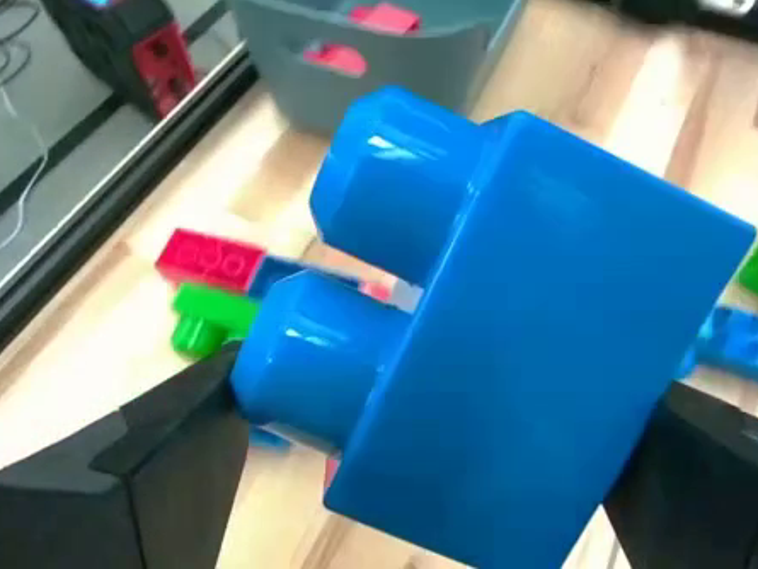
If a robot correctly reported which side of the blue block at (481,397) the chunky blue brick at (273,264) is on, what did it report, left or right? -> left
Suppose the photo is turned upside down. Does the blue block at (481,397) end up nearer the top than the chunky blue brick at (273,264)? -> yes
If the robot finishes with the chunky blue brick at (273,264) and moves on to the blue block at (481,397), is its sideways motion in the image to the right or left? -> right
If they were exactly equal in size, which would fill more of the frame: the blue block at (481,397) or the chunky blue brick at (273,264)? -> the blue block
